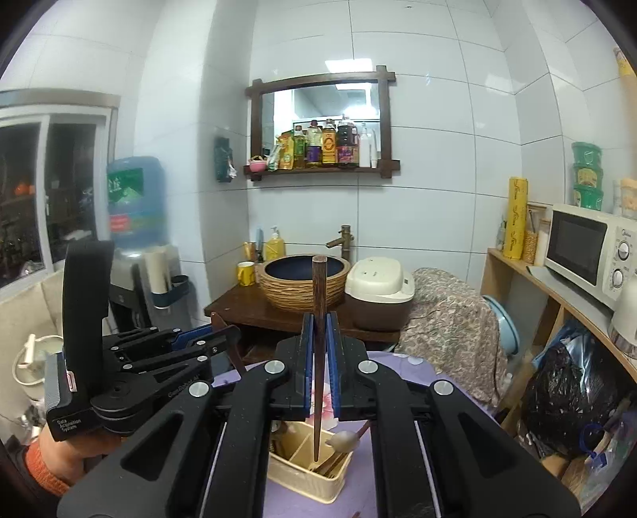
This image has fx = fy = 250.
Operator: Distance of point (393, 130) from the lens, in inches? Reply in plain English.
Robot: The camera depth at point (393, 130) is 39.9 inches.
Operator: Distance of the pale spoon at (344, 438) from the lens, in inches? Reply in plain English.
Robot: The camera depth at the pale spoon at (344, 438) is 9.4 inches.
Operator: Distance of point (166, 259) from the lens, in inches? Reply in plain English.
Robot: The camera depth at point (166, 259) is 31.8 inches.
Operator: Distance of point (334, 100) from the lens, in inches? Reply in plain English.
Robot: The camera depth at point (334, 100) is 41.0 inches.
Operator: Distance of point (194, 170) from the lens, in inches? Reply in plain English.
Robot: The camera depth at point (194, 170) is 33.9 inches.
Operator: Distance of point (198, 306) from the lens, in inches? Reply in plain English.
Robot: The camera depth at point (198, 306) is 40.8 inches.
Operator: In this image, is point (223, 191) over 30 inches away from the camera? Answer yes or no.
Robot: yes
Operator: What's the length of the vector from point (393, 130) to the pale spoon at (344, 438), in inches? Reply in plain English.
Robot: The distance from point (393, 130) to the pale spoon at (344, 438) is 46.2 inches.
